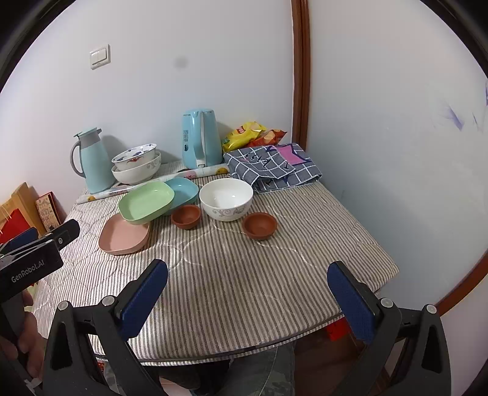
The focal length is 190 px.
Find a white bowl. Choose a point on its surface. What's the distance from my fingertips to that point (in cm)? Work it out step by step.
Where the fingertips would meet: at (249, 258), depth ≈ 12.9 cm
White bowl: at (226, 199), depth ≈ 46.5 cm
Ahead = object depth − fingertip depth = 46.5 − 12.9 = 33.6 cm
Right of the fingertips ≈ -5.5 cm
Down from the fingertips ≈ -5.5 cm
Total distance = √(ahead² + right² + down²) = √(33.6² + (-5.5)² + (-5.5)²) = 34.5 cm
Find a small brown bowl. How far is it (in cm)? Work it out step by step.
Pixel: (260, 226)
Edge pixels: (242, 226), (277, 226)
Apparent span = 277 − 242 = 35 px
Actual span ≈ 7.3 cm
Depth = focal length × actual span / apparent span = 190 × 7.3 / 35 = 39.6 cm
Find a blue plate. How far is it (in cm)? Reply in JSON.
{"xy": [185, 190], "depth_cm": 52.5}
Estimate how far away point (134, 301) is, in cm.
6.6
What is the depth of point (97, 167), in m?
0.506
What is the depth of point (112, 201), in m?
0.505
